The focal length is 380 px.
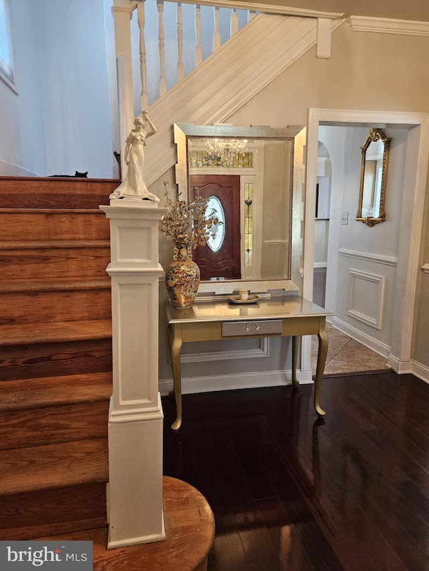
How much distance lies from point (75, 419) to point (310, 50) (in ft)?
8.88

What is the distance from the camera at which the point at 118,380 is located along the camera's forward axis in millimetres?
1192

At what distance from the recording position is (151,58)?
2.93 meters

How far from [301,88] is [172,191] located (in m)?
1.16

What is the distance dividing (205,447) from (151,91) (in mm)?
2635

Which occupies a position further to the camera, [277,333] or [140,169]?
[277,333]

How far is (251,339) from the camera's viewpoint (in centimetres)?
286

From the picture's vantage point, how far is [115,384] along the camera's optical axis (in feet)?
3.91

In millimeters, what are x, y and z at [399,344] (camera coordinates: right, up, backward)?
(1561, -499, -3176)

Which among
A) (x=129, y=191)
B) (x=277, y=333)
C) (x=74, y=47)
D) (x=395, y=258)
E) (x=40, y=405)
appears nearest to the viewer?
(x=129, y=191)

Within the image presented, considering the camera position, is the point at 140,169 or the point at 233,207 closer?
the point at 140,169

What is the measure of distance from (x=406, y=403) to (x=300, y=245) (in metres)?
1.36

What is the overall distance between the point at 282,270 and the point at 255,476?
142 centimetres

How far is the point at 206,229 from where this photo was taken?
8.54ft

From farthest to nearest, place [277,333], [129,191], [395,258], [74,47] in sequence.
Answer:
1. [74,47]
2. [395,258]
3. [277,333]
4. [129,191]

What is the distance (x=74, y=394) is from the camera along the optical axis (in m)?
1.42

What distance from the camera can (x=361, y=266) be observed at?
383 cm

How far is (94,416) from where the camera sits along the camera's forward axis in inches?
56.0

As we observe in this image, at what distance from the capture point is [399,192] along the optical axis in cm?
323

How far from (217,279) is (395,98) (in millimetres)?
1875

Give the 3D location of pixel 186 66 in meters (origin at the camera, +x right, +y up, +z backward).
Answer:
(-0.23, 1.77, -3.03)

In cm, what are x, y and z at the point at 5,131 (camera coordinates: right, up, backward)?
(-163, 121, -294)

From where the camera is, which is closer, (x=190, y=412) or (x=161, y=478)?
(x=161, y=478)
